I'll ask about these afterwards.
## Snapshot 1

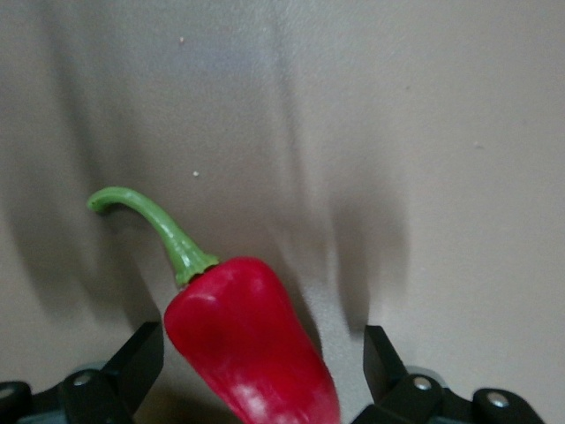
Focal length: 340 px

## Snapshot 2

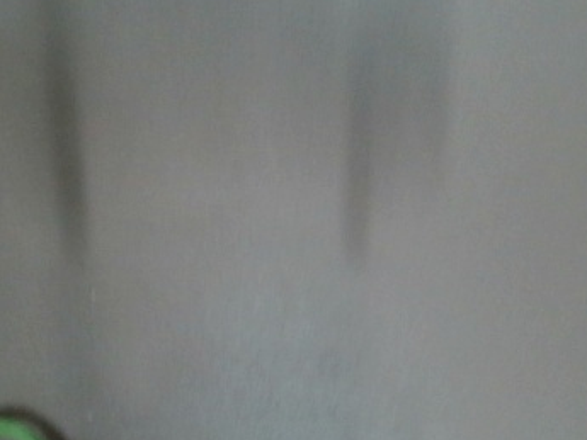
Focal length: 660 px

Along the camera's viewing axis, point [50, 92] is 21 centimetres out.
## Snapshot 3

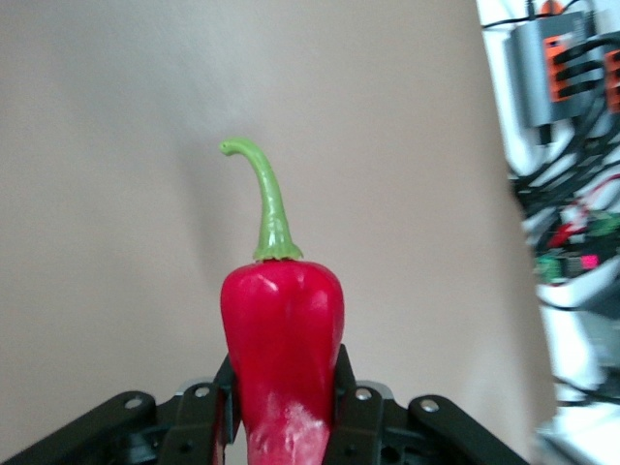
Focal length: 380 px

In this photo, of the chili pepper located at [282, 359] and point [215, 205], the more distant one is point [215, 205].
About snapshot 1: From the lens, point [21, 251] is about 13 centimetres away.
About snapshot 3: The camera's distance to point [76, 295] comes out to 31 centimetres.
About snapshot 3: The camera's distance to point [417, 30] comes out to 34 centimetres.
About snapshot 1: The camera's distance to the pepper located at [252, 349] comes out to 12 centimetres.
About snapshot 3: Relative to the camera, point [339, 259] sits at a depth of 34 centimetres.
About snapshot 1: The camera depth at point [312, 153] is 13 centimetres.
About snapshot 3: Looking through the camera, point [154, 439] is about 11 centimetres away.
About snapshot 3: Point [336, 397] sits 12 centimetres from the camera.
